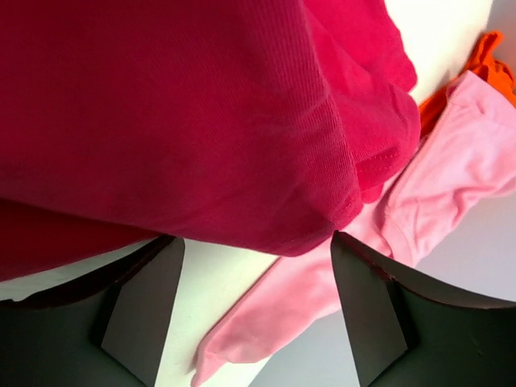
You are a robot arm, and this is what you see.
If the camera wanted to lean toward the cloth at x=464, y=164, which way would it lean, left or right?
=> right
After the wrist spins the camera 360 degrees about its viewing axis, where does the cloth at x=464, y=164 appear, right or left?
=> right
